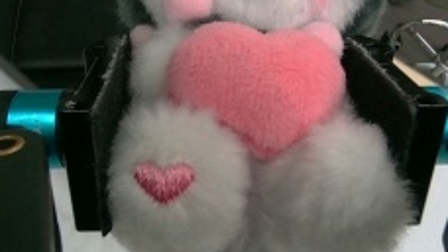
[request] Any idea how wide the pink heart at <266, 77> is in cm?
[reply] 3.1 centimeters
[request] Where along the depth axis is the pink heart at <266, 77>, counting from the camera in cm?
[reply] 8.3 centimeters
